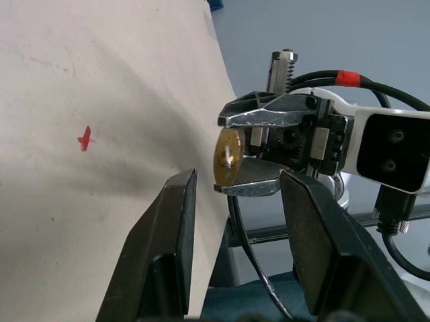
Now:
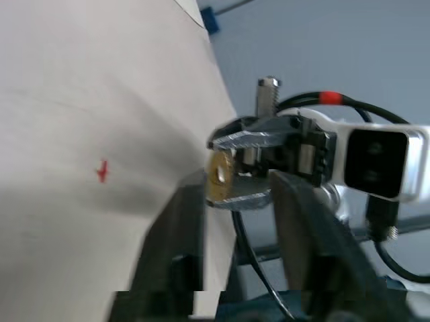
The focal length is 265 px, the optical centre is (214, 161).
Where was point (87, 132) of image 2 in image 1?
[67, 95]
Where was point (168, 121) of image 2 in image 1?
[162, 92]
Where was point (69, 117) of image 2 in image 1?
[45, 76]
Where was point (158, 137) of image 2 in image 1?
[151, 108]
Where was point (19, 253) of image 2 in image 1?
out of view
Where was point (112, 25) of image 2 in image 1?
out of view
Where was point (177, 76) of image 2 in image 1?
[174, 46]
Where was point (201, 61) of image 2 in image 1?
[201, 33]
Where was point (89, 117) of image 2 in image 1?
[70, 78]
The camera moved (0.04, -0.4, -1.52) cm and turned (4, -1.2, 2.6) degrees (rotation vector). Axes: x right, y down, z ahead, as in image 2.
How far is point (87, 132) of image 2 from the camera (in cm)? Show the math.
Same point in image 1: (67, 95)
Lens distortion: small
Without the rotation = (67, 95) rotated by (-4, 1.2, -2.6) degrees = (74, 121)
Shift in x = 74 - 87 = -13 px
Pixels from centre = 74 - 214 = -140 px
Depth = (focal length × move right - pixels from centre × move ahead) / shift = (265 × 0.04 - (-140) × (-1.52)) / (-13) = (10.6 - 212.8) / (-13) = -202.2 / (-13) = 15.6 cm
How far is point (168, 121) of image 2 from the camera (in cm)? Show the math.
Same point in image 1: (162, 92)
Lens distortion: small
Without the rotation = (162, 92) rotated by (-4, 1.2, -2.6) degrees = (166, 114)
Shift in y = 114 - 121 = -7 px, too small to triangulate
Depth ≈ 26.3 cm
